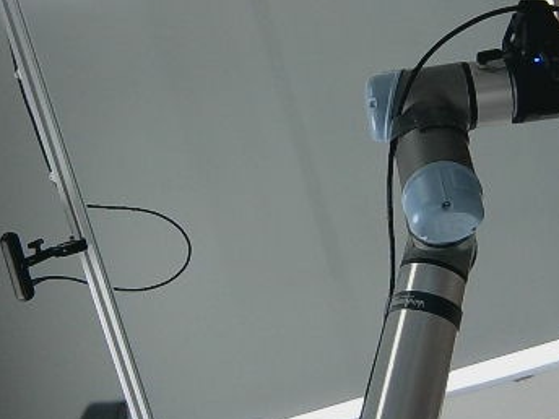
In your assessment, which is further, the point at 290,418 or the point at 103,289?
the point at 290,418

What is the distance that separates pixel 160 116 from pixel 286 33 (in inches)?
20.14

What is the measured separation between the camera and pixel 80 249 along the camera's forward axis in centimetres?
135.9

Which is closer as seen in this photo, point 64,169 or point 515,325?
point 64,169

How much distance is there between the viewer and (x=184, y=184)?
2.577 meters

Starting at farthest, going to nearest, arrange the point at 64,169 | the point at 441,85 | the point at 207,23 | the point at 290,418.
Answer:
the point at 290,418 → the point at 207,23 → the point at 64,169 → the point at 441,85

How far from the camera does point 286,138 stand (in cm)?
253.6

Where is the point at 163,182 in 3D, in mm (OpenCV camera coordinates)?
(-394, -92, 2582)

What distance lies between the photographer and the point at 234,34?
2499 millimetres

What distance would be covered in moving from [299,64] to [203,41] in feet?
1.087

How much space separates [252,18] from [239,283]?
89.7 cm

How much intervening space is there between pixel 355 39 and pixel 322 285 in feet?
2.743

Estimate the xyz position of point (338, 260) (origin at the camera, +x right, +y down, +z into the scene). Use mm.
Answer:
(201, 172, 2581)

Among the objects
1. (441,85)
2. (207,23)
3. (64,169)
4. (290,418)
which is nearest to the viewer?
(441,85)

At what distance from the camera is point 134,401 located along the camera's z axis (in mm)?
1398

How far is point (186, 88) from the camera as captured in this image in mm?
2534

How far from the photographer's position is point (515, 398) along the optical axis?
2.588 metres

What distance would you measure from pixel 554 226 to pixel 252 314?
3.489 ft

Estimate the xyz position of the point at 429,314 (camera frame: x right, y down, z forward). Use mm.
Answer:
(153, 106, 777)

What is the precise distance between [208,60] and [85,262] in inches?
51.01

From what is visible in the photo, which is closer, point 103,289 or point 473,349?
point 103,289

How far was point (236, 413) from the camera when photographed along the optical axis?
2677mm

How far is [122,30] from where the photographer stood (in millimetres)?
2523
